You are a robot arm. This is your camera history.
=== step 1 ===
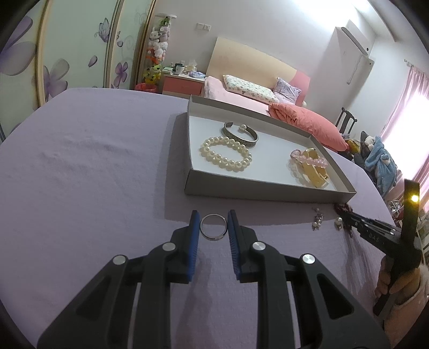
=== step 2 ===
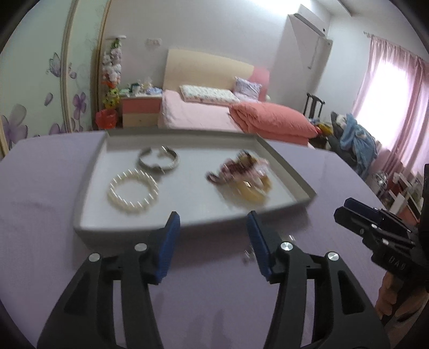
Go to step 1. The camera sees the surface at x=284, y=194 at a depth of 0.186 meters.
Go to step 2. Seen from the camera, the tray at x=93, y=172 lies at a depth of 0.182 meters.
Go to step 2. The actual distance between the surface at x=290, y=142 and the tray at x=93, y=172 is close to 1.420 meters.
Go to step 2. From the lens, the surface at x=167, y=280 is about 0.128 meters away.
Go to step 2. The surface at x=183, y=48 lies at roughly 1.548 meters from the camera.
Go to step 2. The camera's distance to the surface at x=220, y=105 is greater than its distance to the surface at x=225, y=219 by 1.541 meters.
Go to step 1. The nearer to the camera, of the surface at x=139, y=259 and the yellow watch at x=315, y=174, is the surface at x=139, y=259.
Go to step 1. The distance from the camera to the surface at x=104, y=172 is 0.151 meters.
